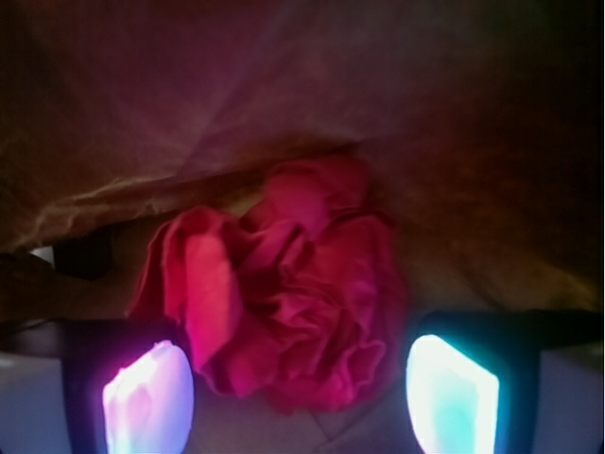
[request] How far from the camera would you say the spot at pixel (131, 198) is?
[reply] Approximately 65 mm.
[request] How much distance separates the camera from the spot at pixel (546, 225)?
[reply] Approximately 69 mm.
[request] Give the 3D distance separating the spot at pixel (409, 267) and the spot at pixel (426, 260).
[reply] Approximately 5 mm.
[request] what is distance of the spot at pixel (426, 260) to the camera
[reply] Approximately 86 mm.
[request] How far back from the lens is the spot at pixel (549, 222)?
[reply] Approximately 69 mm.
[request] Give me the depth of the spot at pixel (537, 262).
[reply] Approximately 76 mm.
